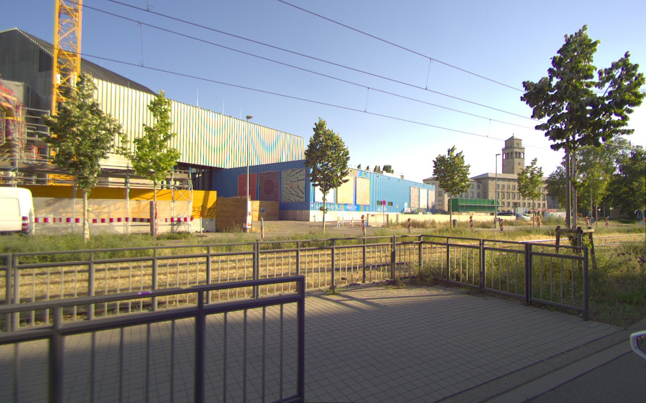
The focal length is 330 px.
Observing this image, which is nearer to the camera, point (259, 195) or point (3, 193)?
point (3, 193)

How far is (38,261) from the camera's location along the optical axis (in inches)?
348

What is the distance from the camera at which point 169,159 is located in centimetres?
2016

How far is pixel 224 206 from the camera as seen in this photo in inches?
1002

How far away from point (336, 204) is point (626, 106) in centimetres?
4294

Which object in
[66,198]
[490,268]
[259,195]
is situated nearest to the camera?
[490,268]

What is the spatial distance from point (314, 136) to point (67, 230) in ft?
36.2

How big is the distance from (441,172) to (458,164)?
1161 mm

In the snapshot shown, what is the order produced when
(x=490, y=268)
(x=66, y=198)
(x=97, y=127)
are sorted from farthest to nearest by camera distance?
(x=66, y=198) → (x=97, y=127) → (x=490, y=268)

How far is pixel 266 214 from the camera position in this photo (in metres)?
44.1

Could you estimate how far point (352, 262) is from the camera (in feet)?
31.7

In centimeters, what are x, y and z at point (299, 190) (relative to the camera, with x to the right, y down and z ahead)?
(-354, -175, 4523)

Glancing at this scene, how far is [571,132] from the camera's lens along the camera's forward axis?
756 centimetres

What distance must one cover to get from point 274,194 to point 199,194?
23477mm

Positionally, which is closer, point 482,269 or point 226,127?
point 482,269

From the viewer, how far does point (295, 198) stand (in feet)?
150

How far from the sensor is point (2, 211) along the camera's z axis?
45.6 ft

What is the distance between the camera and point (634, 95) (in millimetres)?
6724

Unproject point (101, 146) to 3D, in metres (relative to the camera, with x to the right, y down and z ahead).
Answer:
(-7.97, -1.95, 11.77)

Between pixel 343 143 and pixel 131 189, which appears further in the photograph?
pixel 131 189

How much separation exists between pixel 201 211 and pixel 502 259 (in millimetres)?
22330

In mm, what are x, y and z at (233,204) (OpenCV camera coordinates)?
(-7065, 37, 25488)

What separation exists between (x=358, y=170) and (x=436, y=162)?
32328mm
